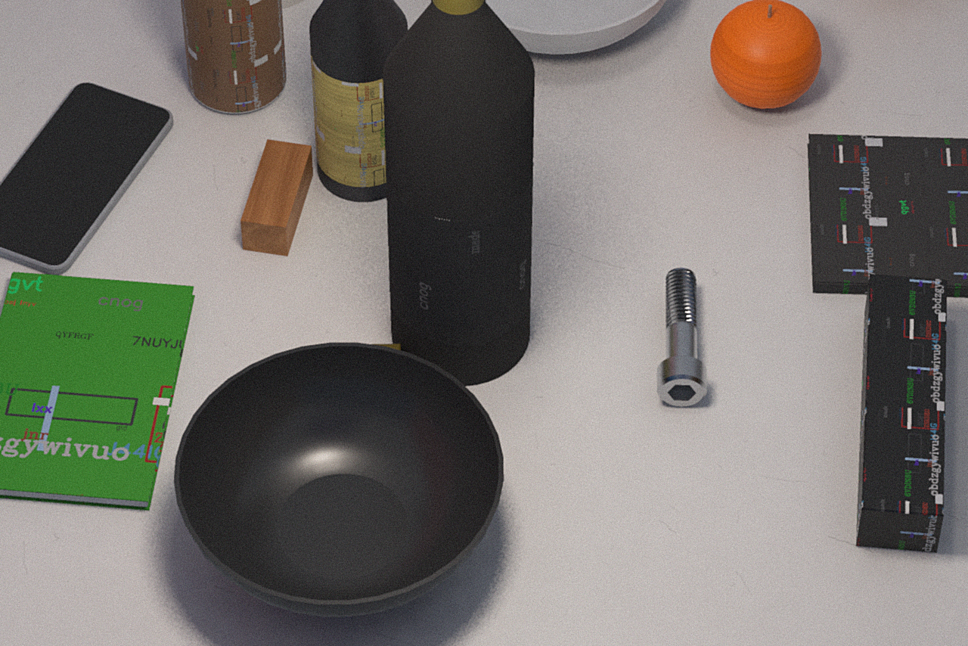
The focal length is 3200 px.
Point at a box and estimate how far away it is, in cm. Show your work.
Location: (902, 414)
Edges: (860, 411), (944, 414)
Apparent size = sqrt((944 - 860)^2 + (414 - 411)^2) = 84 px
True size ≈ 5.1 cm
Distance from the camera = focal length * true size / apparent size = 3200 * 5.1 / 84 = 194.3 cm
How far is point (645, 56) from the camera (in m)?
2.19
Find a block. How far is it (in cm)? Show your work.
Location: (277, 197)
Edges: (259, 252), (293, 143)
Apparent size = sqrt((293 - 259)^2 + (252 - 143)^2) = 114 px
True size ≈ 7.8 cm
Distance from the camera = focal length * true size / apparent size = 3200 * 7.8 / 114 = 218.9 cm
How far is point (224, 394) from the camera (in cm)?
192.4
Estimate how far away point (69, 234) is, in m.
2.07
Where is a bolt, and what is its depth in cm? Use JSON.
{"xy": [681, 343], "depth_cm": 198.9}
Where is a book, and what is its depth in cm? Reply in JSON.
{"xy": [88, 386], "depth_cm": 198.6}
